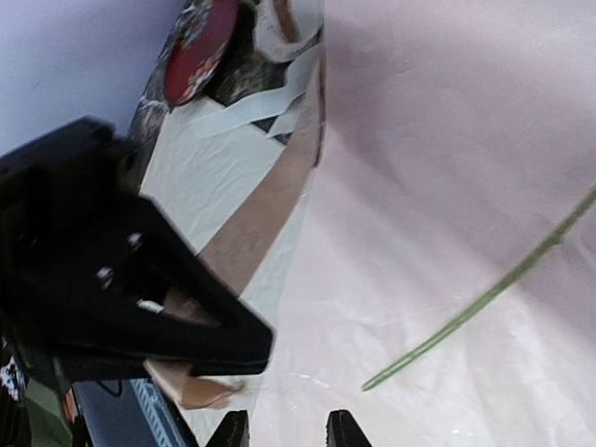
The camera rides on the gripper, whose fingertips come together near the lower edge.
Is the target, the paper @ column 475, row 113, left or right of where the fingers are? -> right
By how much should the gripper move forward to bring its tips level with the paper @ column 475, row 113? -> 4.5 inches
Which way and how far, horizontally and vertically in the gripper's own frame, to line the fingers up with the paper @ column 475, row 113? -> 3.9 inches right, 3.3 inches up
